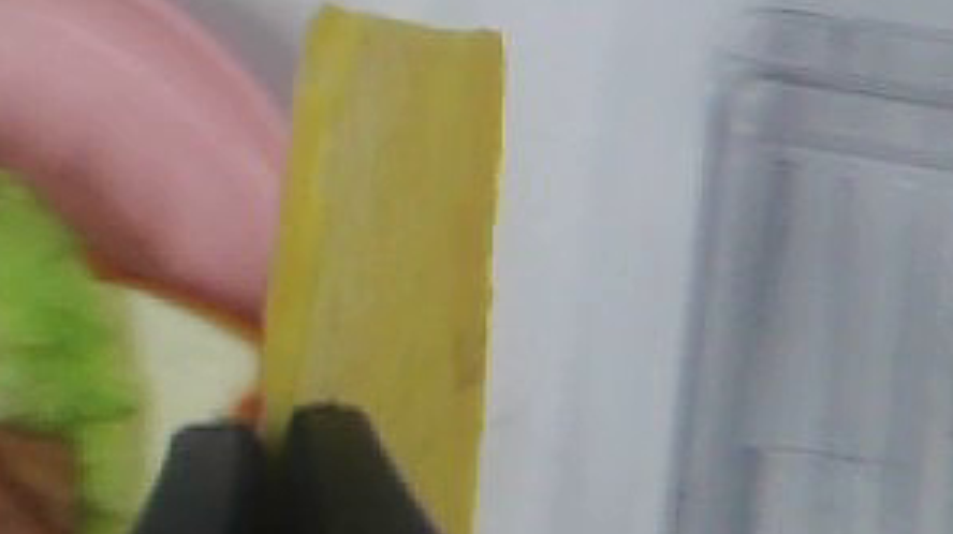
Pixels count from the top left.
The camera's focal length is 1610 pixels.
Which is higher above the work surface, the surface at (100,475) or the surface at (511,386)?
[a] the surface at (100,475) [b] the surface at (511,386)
[a] the surface at (100,475)

